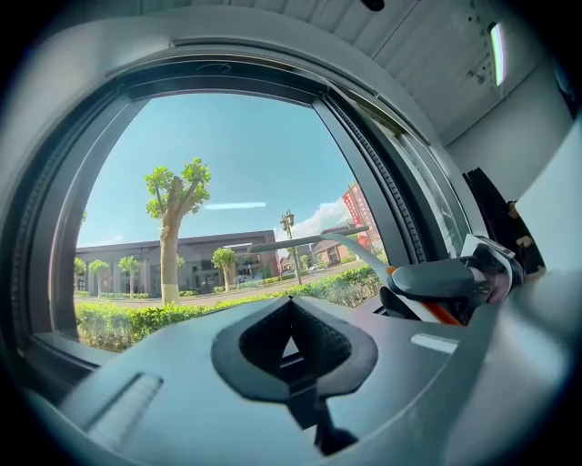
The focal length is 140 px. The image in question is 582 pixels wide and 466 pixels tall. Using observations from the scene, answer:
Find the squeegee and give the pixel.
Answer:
(306, 242)

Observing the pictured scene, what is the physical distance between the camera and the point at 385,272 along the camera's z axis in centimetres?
11.2

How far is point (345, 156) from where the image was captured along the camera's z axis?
0.368 metres

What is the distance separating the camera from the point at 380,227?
29.6 cm
